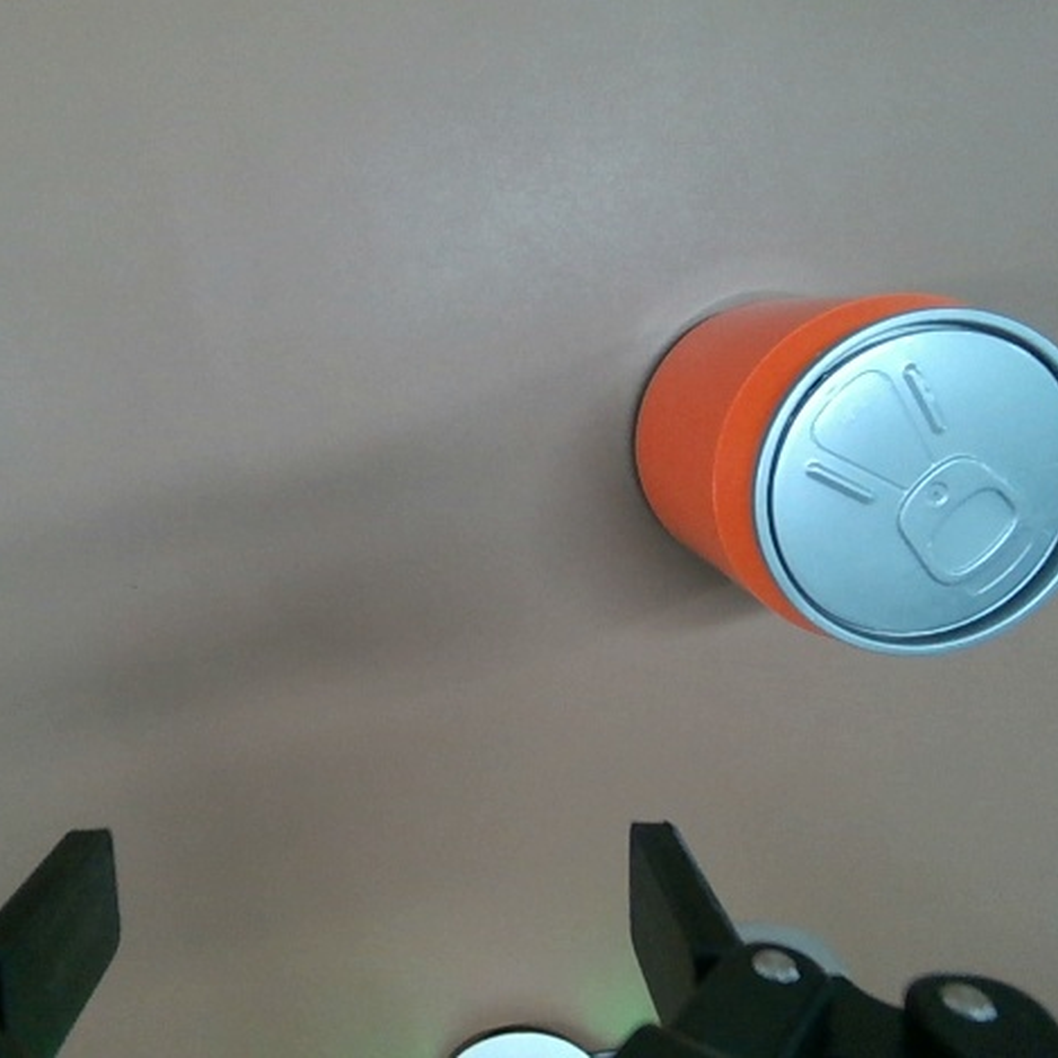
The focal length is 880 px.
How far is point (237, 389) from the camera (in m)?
0.60
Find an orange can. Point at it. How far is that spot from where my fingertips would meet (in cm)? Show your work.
Where the fingertips would meet: pixel (374, 838), depth ≈ 16.4 cm
Orange can: pixel (885, 461), depth ≈ 40.5 cm
Forward = object depth - fingertip depth = 40.5 - 16.4 = 24.1 cm
Right of the fingertips ≈ 22.2 cm
Down from the fingertips ≈ -8.7 cm
Straight-line distance = √(forward² + right² + down²) = √(24.1² + 22.2² + (-8.7)²) = 33.9 cm
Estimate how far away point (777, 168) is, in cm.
56.9
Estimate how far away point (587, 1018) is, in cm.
71.0
